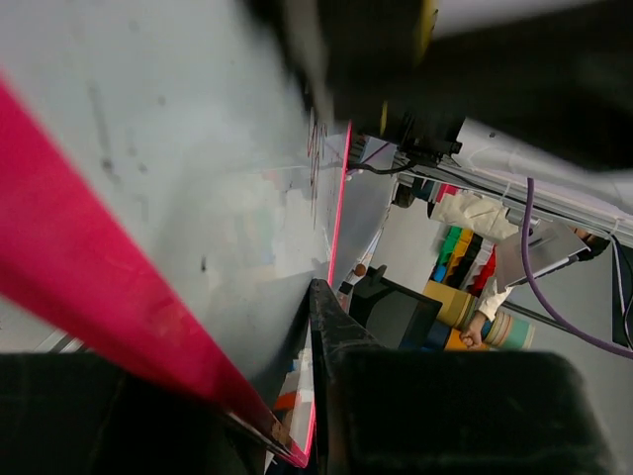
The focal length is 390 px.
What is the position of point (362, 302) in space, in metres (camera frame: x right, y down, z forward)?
(0.224, 0.256, 1.633)

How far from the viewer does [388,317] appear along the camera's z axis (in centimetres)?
161.8

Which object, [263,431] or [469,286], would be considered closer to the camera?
[263,431]

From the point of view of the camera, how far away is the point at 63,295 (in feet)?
0.134

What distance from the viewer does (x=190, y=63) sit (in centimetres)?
6.0

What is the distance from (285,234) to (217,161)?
0.043m

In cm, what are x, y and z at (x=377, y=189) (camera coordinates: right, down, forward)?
(14.1, -10.7, 80.2)

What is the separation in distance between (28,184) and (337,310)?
81mm

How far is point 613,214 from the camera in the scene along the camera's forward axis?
725mm

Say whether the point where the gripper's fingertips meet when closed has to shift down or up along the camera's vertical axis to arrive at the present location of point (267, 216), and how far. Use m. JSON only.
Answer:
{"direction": "up", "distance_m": 0.023}

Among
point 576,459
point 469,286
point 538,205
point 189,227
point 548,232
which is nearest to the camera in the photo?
point 576,459

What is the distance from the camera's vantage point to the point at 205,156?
0.067m

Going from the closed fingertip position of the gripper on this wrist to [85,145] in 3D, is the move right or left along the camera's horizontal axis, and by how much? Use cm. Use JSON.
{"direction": "left", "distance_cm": 2.0}

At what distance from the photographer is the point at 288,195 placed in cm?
11.2

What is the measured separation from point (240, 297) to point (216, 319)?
11 millimetres

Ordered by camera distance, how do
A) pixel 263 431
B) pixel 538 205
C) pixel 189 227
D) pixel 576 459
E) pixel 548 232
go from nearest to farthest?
pixel 576 459, pixel 189 227, pixel 263 431, pixel 538 205, pixel 548 232

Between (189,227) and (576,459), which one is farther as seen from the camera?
(189,227)

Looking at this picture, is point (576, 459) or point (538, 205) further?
point (538, 205)

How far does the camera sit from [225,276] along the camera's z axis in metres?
0.075

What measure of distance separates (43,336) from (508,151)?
0.449 meters

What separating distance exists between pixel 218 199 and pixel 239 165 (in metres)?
0.011

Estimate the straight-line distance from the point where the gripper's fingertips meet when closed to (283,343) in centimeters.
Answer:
3.9

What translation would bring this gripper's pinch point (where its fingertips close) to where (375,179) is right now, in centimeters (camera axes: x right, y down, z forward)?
(13.3, -13.6, 60.1)

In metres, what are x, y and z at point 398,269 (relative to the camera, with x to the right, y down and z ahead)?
(0.604, 0.193, 2.638)

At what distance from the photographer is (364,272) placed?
1.000 metres

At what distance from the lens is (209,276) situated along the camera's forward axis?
0.226 feet

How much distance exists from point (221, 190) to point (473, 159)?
0.452 meters
